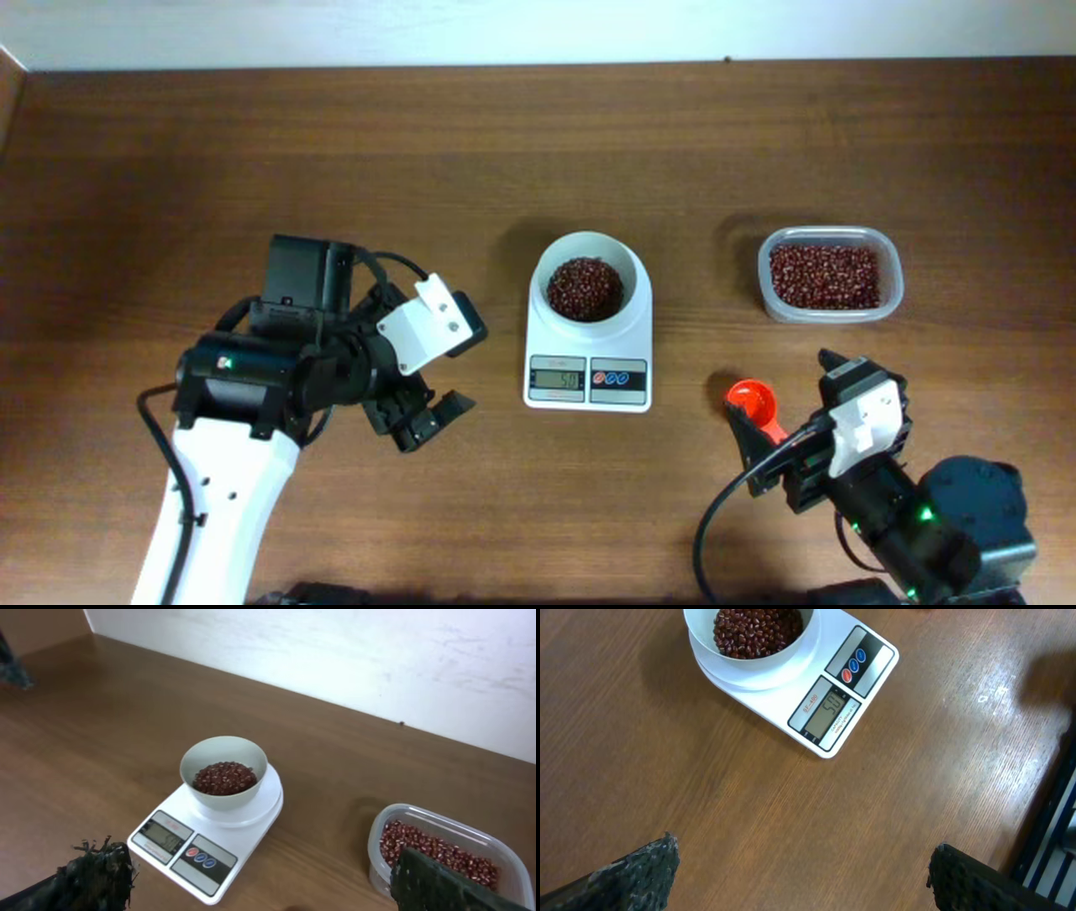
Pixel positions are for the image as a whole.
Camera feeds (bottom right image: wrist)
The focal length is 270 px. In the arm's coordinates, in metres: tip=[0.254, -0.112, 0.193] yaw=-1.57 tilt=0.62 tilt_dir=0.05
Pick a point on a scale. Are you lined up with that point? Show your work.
Scale: at (875, 659)
Spot straight below the gripper: (813, 821)
Error right in the image ≈ 0.070 m
Error up in the image ≈ 0.180 m
Image right, in the arm's axes = (cos(yaw), sin(yaw)) = (cos(-1.57), sin(-1.57)) = (0.001, -1.000)
Image up, in the arm's axes = (-sin(yaw), cos(yaw)) = (1.000, 0.001)
Move = error right · image right + error up · image up = 0.070 · (0.001, -1.000) + 0.180 · (1.000, 0.001) = (0.180, -0.070) m
New position = tip + move = (0.254, -0.112) + (0.180, -0.070) = (0.434, -0.182) m
Length of the move = √(0.180² + (-0.070)²) = 0.193 m
Lined up (within 0.02 m)? 0.193 ≥ 0.02, so no
